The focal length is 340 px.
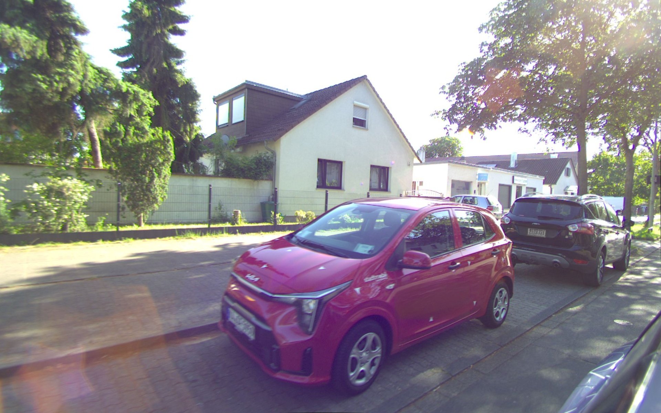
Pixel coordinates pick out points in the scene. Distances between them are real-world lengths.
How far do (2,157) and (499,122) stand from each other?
671 inches

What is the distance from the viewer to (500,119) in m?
12.0

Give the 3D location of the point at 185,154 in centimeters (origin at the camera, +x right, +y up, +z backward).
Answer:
(-536, 178, -1301)

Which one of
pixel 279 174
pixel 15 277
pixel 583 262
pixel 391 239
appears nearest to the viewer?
pixel 391 239

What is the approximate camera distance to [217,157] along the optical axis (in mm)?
12946

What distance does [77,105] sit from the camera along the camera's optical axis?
9243 millimetres

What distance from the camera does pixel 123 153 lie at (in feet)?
27.7

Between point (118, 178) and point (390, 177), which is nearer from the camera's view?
point (118, 178)

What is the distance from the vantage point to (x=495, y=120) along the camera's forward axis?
12.0 metres

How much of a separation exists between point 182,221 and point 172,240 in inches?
151

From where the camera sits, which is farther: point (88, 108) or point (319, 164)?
point (319, 164)

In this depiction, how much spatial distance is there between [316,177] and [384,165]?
4.64m

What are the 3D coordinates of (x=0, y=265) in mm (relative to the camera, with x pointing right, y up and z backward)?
(-4839, -902, -5072)

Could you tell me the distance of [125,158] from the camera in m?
8.63

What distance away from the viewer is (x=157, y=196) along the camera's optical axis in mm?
8930

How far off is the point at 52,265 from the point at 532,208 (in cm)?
843

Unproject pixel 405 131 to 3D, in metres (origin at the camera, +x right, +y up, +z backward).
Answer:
(4.12, 3.54, -17.78)

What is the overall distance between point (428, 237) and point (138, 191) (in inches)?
303

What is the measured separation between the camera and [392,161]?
57.8ft

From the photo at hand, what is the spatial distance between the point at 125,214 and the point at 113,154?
2405 mm

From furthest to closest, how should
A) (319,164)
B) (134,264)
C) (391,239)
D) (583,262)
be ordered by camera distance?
1. (319,164)
2. (583,262)
3. (134,264)
4. (391,239)

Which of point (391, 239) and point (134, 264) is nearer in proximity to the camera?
point (391, 239)

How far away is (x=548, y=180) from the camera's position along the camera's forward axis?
35.5 m
